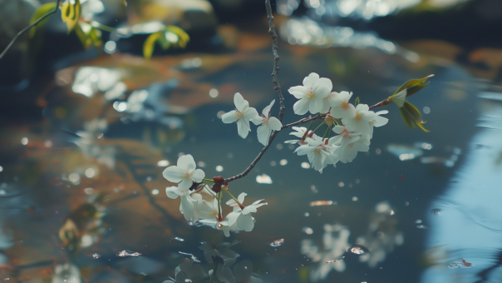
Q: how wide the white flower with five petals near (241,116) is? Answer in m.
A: Probably around 0.027 m.
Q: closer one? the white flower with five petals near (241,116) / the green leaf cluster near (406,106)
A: the green leaf cluster
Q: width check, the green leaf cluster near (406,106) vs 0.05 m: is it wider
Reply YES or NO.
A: NO
